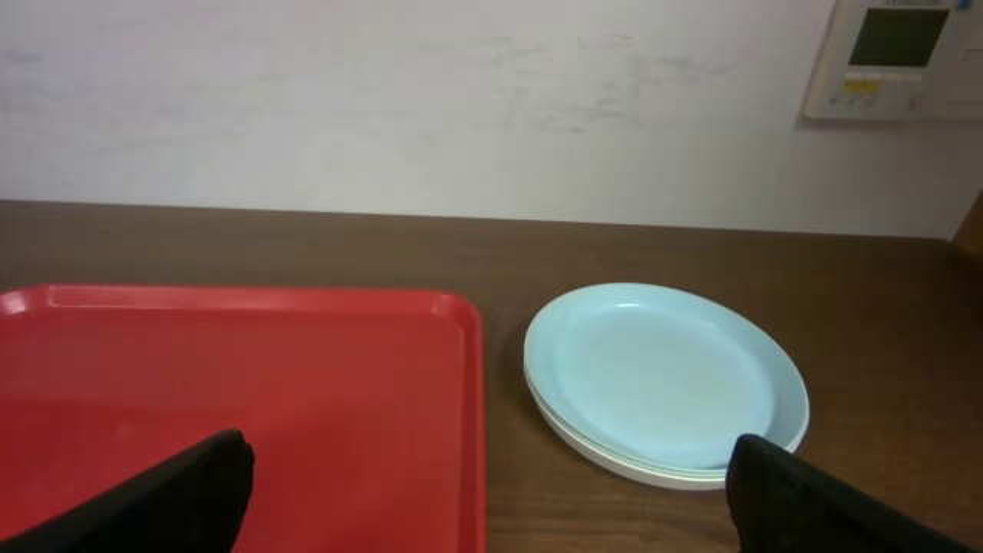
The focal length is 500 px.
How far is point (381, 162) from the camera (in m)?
0.596
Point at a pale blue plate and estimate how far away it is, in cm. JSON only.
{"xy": [661, 375], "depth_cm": 36.2}
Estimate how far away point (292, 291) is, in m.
0.433
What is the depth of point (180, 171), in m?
0.606
